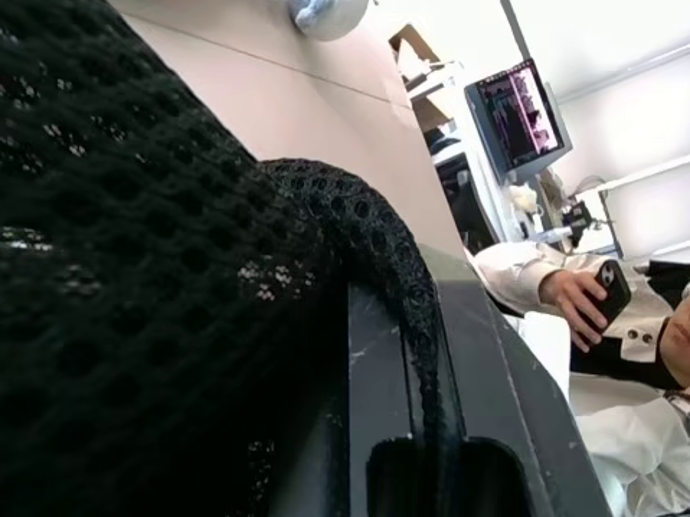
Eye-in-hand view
Who's closer to the camera, the surface at (258, 264) or the seated person at (644, 362)? The surface at (258, 264).
What's the depth to the surface at (327, 419)? I need it in centimetres. No need to be exact. Around 6 centimeters.
ok so the surface at (552, 290) and the surface at (222, 51), which one is further away from the camera in this shot The surface at (552, 290).
Which is further into the scene, the surface at (319, 169) or the surface at (359, 110)? The surface at (359, 110).
what's the real distance the seated person at (644, 362) to the surface at (222, 51)
I need it in centimetres. No need to be exact. Around 78 centimeters.
Distance from the surface at (552, 290) to the surface at (327, 419)? I need it in centimetres. No need to be exact. Around 90 centimeters.
what depth is the surface at (435, 321) at
I need it in centimetres. No need to be exact. Around 7 centimeters.
Using depth, how far is the surface at (258, 264) from the surface at (359, 110)? I need it in centimetres. No need to be exact. Around 52 centimeters.
